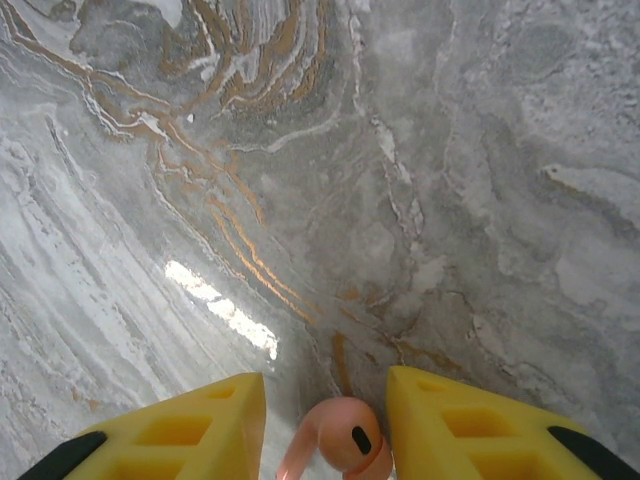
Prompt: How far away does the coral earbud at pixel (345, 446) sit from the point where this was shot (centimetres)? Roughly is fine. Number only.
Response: 9

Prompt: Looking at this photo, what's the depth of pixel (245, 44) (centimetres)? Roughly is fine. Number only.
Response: 10

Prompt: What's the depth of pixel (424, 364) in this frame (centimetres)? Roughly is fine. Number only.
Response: 9

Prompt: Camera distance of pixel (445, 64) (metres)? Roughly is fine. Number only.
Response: 0.09

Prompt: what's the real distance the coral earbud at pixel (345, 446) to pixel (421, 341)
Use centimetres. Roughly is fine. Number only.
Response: 3

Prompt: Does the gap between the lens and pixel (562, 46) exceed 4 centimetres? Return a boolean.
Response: true

